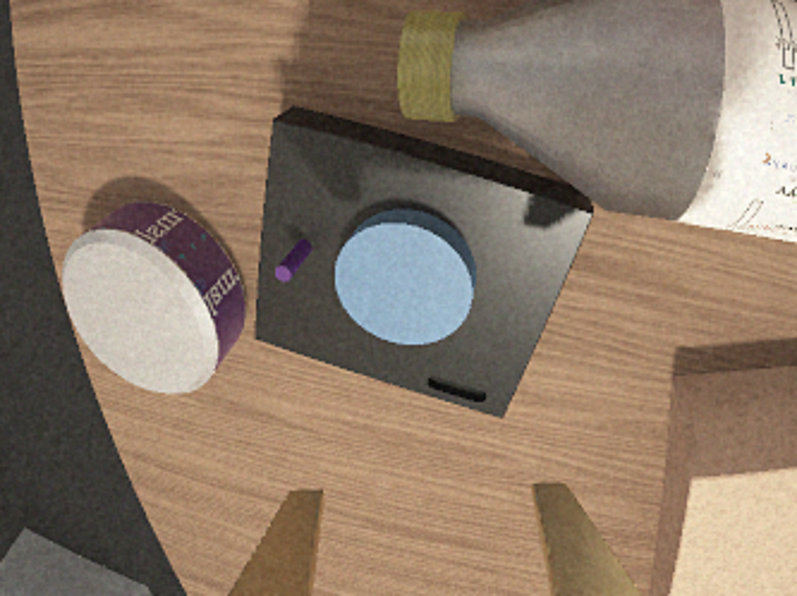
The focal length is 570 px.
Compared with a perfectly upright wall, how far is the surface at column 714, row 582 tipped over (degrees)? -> Roughly 90°.
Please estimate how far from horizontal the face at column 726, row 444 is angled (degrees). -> Roughly 90°.
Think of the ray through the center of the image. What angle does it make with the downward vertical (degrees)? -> Roughly 36°.
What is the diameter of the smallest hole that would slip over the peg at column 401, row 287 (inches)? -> Roughly 1.9 inches.
